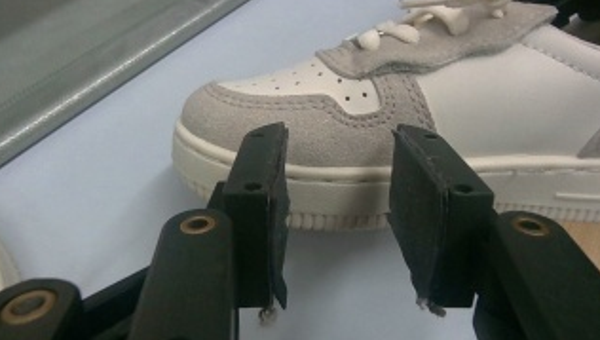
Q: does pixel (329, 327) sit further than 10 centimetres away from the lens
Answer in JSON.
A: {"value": true}
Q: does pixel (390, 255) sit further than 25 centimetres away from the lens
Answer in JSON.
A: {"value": false}
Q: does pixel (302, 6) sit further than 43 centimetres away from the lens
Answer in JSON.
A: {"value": false}
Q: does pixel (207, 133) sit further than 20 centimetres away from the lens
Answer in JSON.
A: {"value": false}
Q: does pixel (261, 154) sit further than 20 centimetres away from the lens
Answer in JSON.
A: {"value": false}
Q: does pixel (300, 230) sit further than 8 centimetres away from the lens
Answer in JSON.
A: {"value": true}
